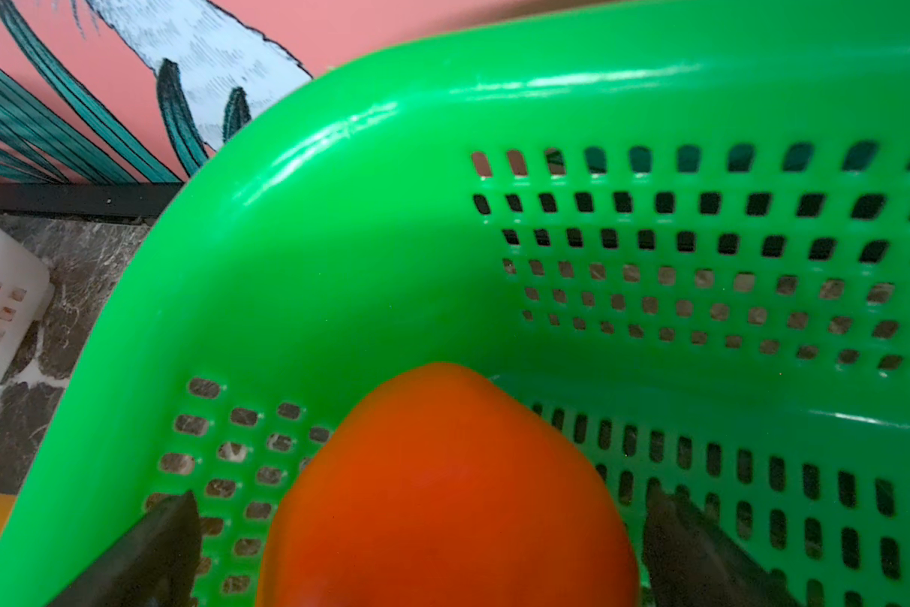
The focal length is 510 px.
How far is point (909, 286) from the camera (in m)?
0.089
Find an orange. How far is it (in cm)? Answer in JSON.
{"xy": [450, 554], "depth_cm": 7.9}
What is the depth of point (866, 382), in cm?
11.1
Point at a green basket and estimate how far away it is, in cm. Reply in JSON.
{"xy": [766, 220], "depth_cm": 8.9}
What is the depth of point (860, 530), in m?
0.111
